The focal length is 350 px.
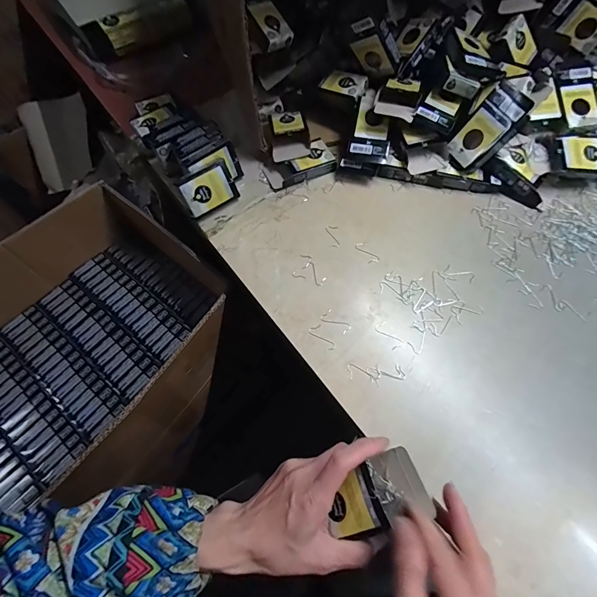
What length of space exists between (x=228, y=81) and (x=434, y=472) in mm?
622

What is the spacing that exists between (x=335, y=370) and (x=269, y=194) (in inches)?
10.99

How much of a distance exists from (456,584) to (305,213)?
1.352 ft

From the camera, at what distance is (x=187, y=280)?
24.99 inches

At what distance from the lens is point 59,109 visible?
1.038m

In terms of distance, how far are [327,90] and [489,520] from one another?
22.59 inches

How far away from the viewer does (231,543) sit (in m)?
0.283

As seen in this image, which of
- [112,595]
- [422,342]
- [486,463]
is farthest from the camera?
[422,342]

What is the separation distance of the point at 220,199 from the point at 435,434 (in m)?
0.391

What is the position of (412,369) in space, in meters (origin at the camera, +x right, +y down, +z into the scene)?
(0.123, 0.076, 0.380)

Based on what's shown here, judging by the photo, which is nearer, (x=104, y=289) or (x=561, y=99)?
(x=561, y=99)

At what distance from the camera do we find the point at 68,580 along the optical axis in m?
0.262

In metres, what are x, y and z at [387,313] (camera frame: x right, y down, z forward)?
(0.105, 0.017, 0.413)

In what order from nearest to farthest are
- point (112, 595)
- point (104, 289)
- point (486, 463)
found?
point (112, 595), point (486, 463), point (104, 289)

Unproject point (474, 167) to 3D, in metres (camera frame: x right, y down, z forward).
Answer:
(0.241, -0.179, 0.482)

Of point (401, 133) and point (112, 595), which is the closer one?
point (112, 595)

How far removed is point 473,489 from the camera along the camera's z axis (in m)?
0.328

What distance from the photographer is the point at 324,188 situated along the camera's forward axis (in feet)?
1.682

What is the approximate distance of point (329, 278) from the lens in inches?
17.30

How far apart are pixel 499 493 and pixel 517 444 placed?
5.1cm

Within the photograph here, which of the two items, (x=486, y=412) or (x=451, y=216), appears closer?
(x=486, y=412)

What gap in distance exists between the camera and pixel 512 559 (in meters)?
0.299

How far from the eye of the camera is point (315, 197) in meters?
0.505
